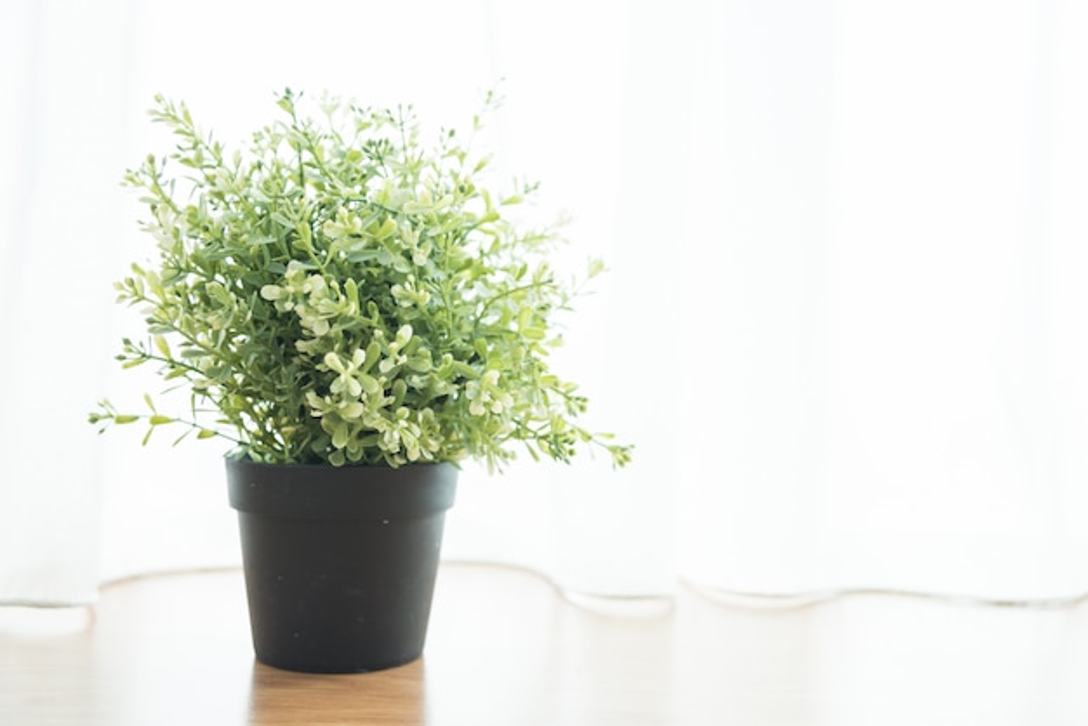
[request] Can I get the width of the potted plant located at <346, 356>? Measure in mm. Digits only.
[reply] 261
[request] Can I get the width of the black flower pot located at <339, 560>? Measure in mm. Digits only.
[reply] 94
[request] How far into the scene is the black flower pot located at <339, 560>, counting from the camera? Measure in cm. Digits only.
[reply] 89.8
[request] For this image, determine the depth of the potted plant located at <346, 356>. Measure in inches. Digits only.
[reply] 34.8
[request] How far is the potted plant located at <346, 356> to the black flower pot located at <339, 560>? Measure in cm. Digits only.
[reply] 9.3
